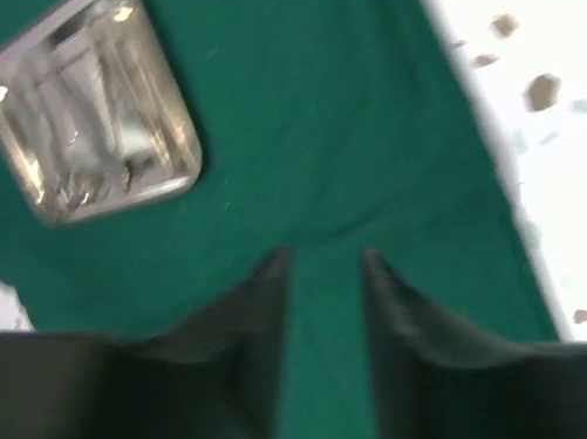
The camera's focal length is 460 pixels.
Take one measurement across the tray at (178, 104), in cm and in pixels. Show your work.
Actual span ≈ 17.0 cm
Opposite edges: (44, 14), (126, 207)
Span in the image = √((126 - 44)² + (207 - 14)²) = 210 px
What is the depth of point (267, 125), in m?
0.31
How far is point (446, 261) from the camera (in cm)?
28.7
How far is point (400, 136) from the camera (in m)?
0.27
